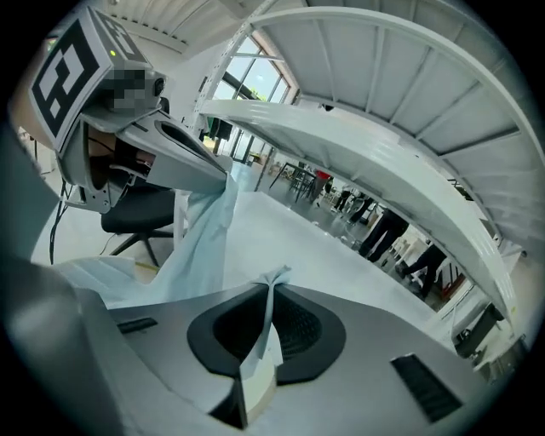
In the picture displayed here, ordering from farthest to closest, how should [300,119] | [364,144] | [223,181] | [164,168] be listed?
[300,119], [364,144], [223,181], [164,168]

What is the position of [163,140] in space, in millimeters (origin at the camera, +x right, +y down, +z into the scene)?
(-79, -54, 67)

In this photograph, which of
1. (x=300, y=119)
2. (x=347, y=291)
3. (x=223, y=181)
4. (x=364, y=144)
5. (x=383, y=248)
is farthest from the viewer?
(x=383, y=248)

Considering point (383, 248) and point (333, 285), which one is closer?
point (333, 285)

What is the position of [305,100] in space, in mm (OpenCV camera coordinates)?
(225, -811, 701)

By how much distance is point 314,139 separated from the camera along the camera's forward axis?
8.45 inches

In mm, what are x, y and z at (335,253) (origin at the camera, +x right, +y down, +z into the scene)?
(320, 187, 601)

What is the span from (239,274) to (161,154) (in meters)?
0.293

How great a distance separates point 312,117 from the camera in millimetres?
187

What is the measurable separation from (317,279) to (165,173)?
0.448 metres

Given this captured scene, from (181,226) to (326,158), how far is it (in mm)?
729

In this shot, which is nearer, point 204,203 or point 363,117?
point 204,203

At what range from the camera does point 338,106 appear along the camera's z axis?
0.579m

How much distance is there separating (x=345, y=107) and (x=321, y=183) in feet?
8.896

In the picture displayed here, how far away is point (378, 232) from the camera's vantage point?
139.0cm

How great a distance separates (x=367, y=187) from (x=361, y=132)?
0.606m

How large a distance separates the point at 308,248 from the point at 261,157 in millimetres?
4942

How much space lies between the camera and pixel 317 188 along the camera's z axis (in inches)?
127.42

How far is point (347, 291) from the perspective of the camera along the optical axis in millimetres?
381

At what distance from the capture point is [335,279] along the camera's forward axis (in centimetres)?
41.6

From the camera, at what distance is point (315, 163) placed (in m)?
0.742

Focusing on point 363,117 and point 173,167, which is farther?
point 363,117

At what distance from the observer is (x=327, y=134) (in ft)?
0.602
